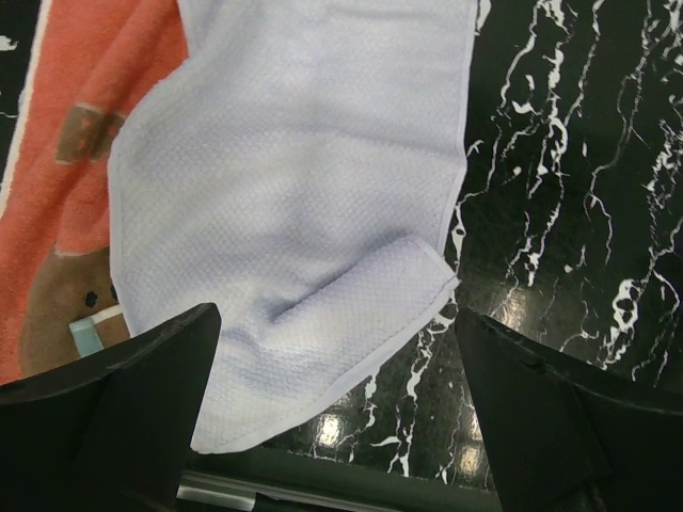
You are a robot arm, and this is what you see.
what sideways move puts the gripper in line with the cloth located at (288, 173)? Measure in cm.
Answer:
3.8 left
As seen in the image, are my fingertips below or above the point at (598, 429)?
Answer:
Above
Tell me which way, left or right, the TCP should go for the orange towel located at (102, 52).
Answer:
left
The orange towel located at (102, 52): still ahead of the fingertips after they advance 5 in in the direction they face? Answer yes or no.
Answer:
Yes
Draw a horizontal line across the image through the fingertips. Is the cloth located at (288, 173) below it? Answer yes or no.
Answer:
No
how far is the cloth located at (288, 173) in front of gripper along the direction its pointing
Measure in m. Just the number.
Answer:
0.157
